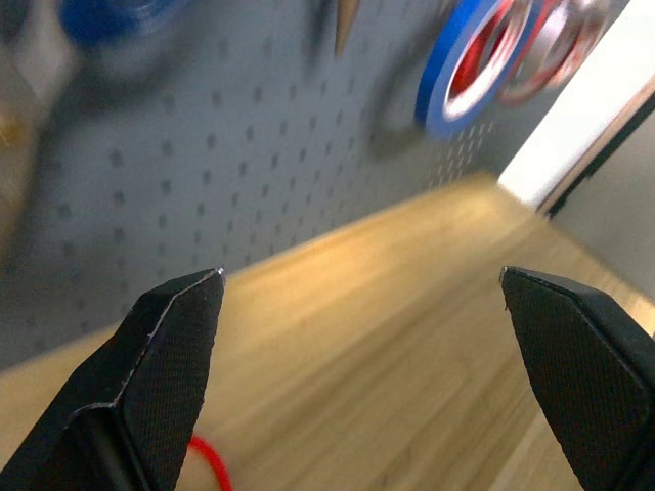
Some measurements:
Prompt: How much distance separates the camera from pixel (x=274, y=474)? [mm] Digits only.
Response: 239

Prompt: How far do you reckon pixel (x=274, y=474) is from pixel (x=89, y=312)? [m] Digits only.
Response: 0.149

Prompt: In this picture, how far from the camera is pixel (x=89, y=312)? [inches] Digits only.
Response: 9.7

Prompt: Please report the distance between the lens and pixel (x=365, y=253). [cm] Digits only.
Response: 39.5

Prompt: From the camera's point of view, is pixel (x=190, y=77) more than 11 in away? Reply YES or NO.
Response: NO

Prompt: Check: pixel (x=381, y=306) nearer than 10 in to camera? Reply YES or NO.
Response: NO

